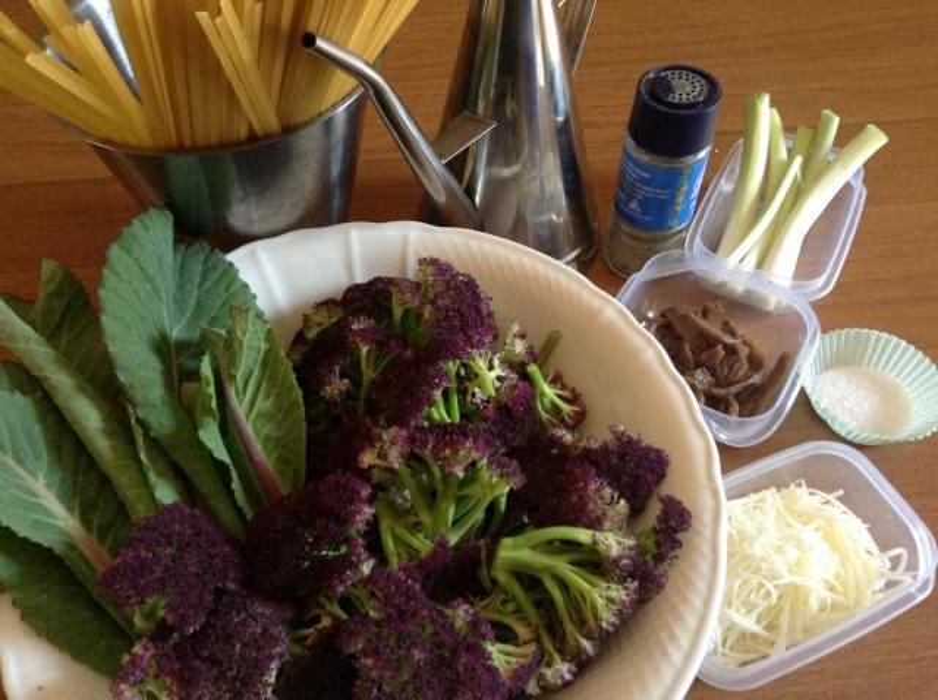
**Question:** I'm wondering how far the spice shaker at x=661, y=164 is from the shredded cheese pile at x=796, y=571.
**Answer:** 200 mm

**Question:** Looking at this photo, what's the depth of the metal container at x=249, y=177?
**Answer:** 583 mm

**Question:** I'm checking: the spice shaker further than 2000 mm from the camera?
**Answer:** no

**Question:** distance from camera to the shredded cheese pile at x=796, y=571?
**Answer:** 585 mm

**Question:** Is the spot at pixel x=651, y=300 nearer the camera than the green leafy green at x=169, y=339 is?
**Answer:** no

